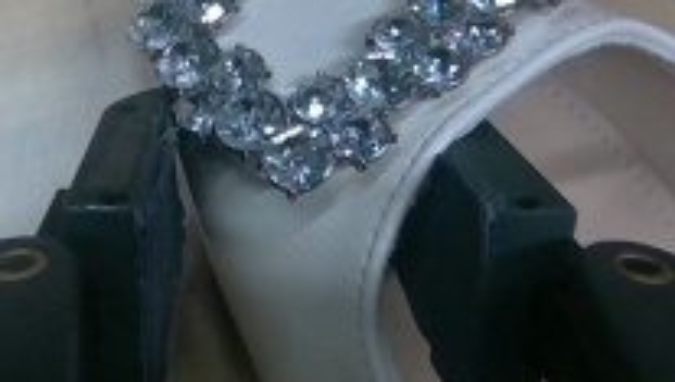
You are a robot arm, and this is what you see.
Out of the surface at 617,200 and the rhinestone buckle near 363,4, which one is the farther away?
The surface at 617,200, it's more distant.
